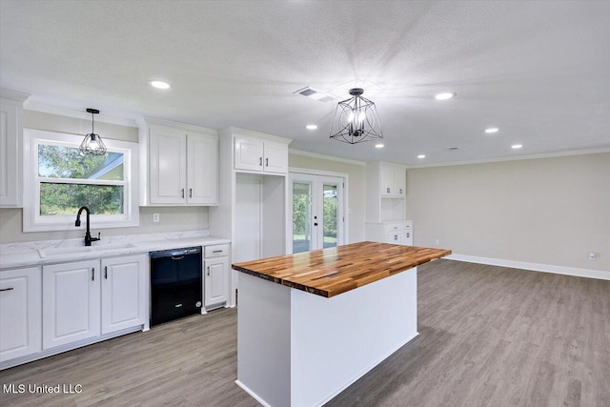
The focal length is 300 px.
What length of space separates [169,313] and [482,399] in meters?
3.11

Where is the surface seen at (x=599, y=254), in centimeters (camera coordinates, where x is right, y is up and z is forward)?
(528, -92, 535)

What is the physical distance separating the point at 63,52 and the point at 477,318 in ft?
15.3

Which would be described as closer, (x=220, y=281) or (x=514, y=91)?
(x=514, y=91)

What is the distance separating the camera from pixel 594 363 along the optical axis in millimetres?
2609

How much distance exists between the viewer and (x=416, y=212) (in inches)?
304

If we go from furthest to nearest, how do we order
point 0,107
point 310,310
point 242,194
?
point 242,194 → point 0,107 → point 310,310

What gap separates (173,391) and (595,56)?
3767 mm

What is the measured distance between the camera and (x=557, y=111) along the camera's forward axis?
10.4ft

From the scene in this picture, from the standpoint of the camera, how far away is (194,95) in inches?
108

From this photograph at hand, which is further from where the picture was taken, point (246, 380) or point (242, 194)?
point (242, 194)

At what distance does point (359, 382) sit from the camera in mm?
2346

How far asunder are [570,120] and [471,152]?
211 centimetres

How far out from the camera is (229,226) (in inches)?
154

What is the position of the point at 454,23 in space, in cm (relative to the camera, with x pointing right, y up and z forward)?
(81, 98, 162)

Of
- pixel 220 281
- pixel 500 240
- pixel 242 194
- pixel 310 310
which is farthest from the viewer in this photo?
pixel 500 240

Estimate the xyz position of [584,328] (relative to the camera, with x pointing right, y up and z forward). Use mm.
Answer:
(3109, -1388, 3312)

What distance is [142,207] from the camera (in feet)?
12.1

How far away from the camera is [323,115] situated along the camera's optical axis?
3318 mm

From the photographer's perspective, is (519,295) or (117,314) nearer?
(117,314)

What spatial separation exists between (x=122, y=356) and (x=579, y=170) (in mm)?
7565

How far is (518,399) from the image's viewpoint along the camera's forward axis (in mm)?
2148

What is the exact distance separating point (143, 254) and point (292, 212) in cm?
267
